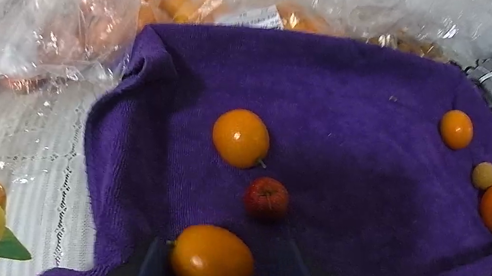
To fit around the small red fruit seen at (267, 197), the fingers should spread 0.023 meters.
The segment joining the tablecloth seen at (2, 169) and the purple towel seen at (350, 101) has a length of 0.268 meters.
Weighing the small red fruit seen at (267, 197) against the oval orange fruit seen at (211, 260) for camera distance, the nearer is the oval orange fruit.
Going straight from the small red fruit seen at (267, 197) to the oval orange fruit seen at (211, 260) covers 0.051 meters.
